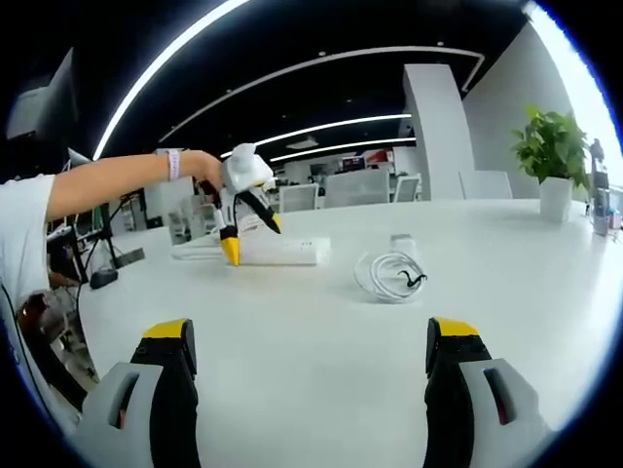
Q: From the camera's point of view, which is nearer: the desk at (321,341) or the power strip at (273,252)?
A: desk
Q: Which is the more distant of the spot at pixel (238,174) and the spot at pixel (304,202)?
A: spot at pixel (304,202)
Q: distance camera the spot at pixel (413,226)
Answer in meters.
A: 0.526
